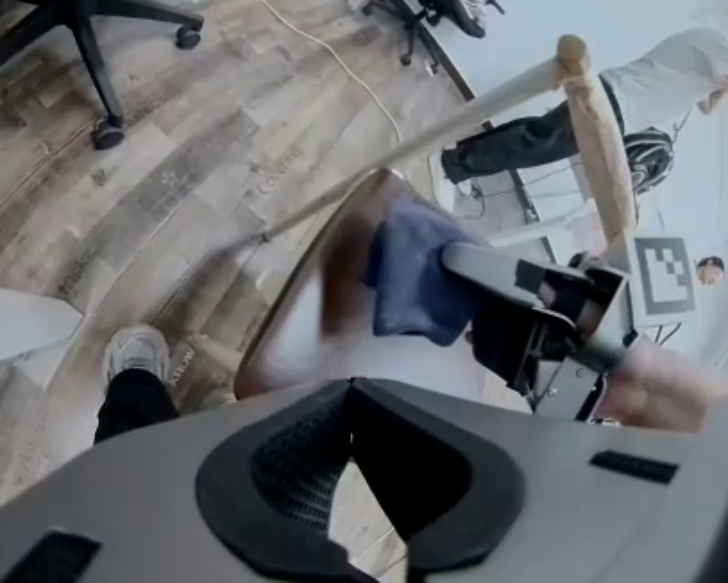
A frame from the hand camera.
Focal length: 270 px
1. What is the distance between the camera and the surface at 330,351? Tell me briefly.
About 24.5 cm.
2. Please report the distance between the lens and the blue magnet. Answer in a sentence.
The camera can't see the blue magnet from here.
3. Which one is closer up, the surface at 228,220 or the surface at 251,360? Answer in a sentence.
The nearer one is the surface at 251,360.
